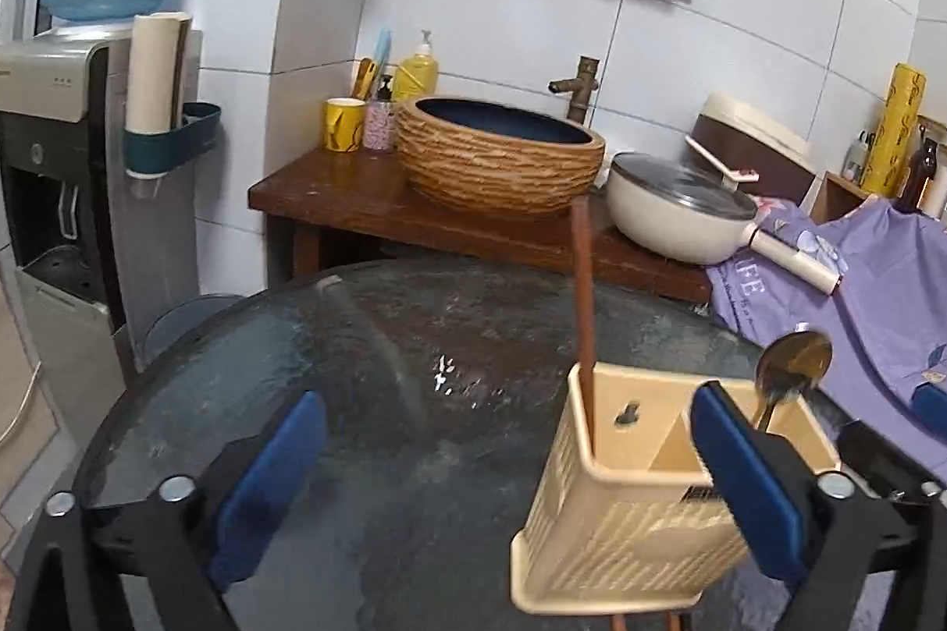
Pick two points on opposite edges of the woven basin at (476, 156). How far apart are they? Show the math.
Physical size ≈ 33.7 cm
Opposite edges: (396, 137), (591, 182)
Size in the image = √((591 − 396)² + (182 − 137)²) = 200 px
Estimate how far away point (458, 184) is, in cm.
74.7
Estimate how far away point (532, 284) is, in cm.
62.4
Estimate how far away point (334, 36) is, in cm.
89.9
